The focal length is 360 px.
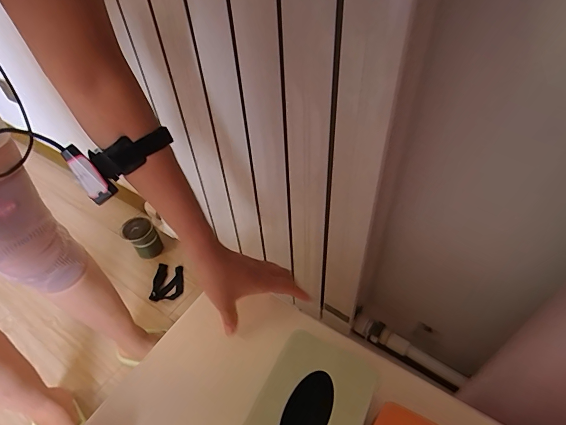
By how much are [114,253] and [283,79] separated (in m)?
0.87

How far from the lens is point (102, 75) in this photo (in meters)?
0.34

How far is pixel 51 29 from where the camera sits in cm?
30.7

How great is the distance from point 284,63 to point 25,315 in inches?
40.36

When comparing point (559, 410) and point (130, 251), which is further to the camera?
point (130, 251)

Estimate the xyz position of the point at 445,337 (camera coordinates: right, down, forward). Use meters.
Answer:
(0.354, 0.273, 0.779)

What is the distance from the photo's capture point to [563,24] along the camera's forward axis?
311 mm

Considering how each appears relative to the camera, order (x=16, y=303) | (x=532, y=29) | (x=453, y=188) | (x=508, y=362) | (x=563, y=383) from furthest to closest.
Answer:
(x=16, y=303) > (x=453, y=188) > (x=508, y=362) > (x=563, y=383) > (x=532, y=29)

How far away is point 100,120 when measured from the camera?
369 millimetres

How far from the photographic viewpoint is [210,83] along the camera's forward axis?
510mm

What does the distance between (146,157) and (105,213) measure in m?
0.94

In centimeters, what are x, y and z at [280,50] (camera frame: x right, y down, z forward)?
(-0.3, -18.7, 41.2)

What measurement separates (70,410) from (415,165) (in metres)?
0.89

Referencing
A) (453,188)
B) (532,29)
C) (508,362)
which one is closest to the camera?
(532,29)

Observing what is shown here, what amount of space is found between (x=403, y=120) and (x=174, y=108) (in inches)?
15.35

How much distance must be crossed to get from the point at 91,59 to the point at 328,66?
237 millimetres

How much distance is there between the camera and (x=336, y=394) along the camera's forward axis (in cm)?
37.5

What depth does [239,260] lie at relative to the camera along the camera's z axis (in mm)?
470

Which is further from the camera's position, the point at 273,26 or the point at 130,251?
the point at 130,251

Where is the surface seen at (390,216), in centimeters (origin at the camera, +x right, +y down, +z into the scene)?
(23.1, 0.8, 77.1)

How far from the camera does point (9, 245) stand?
1.727 ft

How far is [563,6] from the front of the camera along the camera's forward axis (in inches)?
11.19

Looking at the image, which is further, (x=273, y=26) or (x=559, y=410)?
(x=559, y=410)
